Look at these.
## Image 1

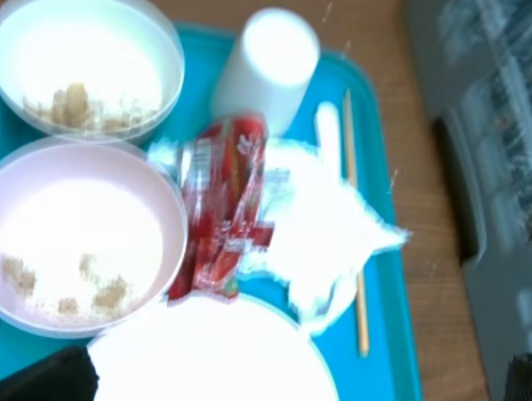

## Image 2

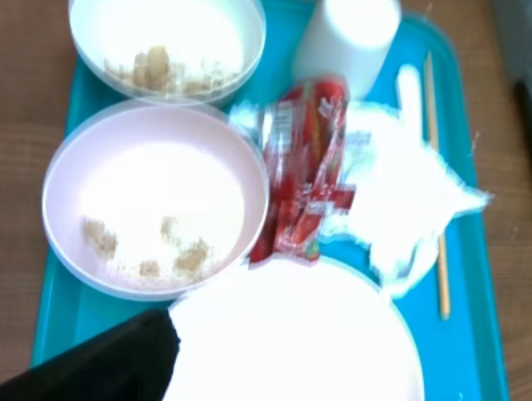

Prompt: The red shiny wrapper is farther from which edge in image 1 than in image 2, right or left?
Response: right

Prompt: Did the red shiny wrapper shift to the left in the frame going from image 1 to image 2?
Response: no

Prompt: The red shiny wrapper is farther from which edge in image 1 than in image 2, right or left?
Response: right

